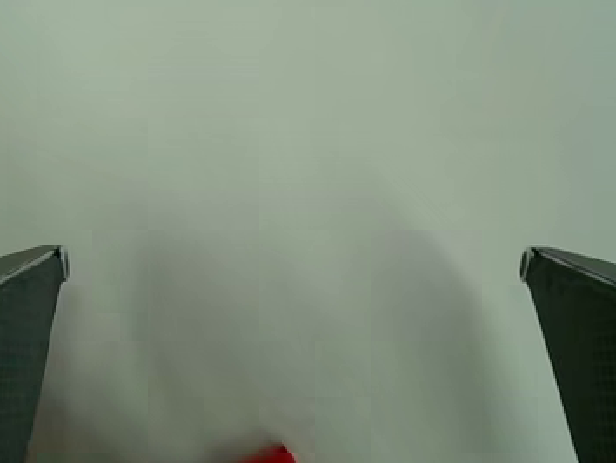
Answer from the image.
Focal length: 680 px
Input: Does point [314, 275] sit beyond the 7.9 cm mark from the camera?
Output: Yes.
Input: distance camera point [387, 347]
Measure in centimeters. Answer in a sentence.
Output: The estimated depth of point [387, 347] from the camera is 12 cm.
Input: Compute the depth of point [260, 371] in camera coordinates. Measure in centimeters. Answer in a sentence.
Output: In camera coordinates, point [260, 371] has a depth of 12 cm.
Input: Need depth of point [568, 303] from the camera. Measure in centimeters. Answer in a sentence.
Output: The depth of point [568, 303] is 9 cm.
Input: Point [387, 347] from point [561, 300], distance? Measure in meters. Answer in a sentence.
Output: A straight line from point [387, 347] to point [561, 300] would be 0.04 m long.
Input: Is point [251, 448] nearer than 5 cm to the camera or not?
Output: No.
